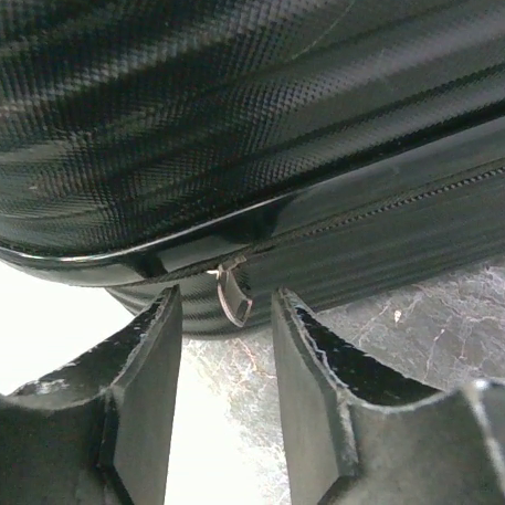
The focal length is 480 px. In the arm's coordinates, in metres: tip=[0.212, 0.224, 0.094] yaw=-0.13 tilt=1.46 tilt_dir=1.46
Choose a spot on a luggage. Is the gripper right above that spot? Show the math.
Luggage: at (228, 135)
Spot straight below the gripper: (225, 295)
Gap right in the picture ~ 0.012 m
Gap up in the picture ~ 0.006 m
Picture right, in the arm's axes = (cos(yaw), sin(yaw)) = (cos(-0.13), sin(-0.13)) = (0.992, -0.130)
Picture up, in the arm's axes = (-sin(yaw), cos(yaw)) = (0.130, 0.992)
Move = gap right * picture right + gap up * picture up = 0.012 * (0.992, -0.130) + 0.006 * (0.130, 0.992) = (0.013, 0.004) m
New position = tip + move = (0.212, 0.224) + (0.013, 0.004) = (0.225, 0.228) m
Distance to move = sqrt(0.013**2 + 0.004**2) = 0.014 m
Lined up (within 0.02 m)? 0.014 < 0.02, so yes
